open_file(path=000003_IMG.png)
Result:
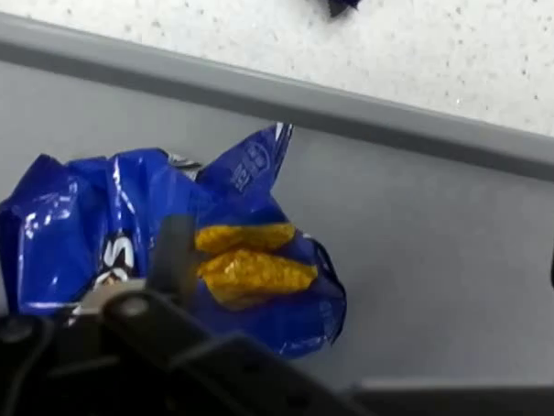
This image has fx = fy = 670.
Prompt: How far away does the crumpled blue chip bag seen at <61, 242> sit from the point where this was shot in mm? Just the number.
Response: 244

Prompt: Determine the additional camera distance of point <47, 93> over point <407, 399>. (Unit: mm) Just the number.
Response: 181

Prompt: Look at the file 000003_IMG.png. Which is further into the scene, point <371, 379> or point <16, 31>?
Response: point <371, 379>

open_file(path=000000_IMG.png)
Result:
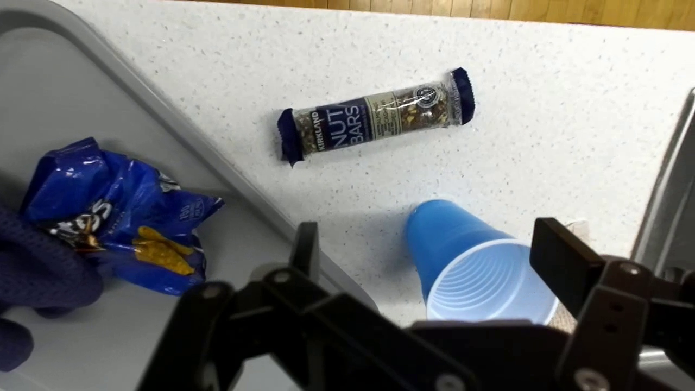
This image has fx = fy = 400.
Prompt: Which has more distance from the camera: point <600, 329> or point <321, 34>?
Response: point <321, 34>

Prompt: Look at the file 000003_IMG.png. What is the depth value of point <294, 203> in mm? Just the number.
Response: 300

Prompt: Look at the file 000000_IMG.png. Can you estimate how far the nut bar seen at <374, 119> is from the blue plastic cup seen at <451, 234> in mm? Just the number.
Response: 104

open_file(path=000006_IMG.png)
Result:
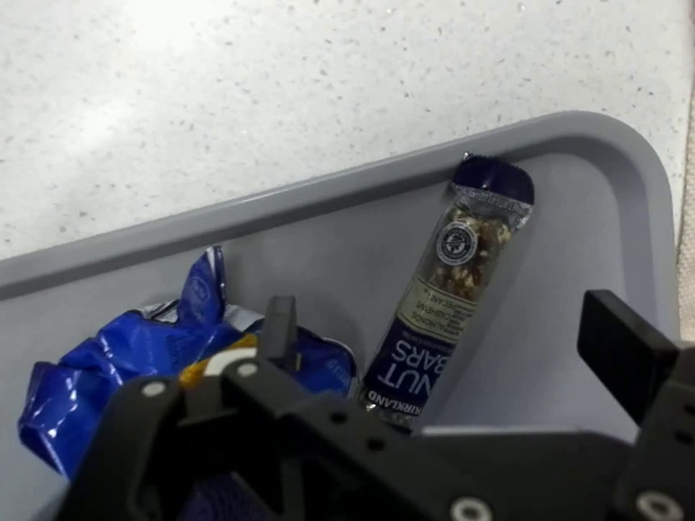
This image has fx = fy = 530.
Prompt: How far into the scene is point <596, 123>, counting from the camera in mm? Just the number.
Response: 255

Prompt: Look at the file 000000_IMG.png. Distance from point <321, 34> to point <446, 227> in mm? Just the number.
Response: 173

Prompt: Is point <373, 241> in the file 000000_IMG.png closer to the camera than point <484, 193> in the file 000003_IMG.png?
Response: no

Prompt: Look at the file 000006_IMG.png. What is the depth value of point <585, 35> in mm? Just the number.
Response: 253

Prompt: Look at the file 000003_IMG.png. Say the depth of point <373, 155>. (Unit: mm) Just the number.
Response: 297

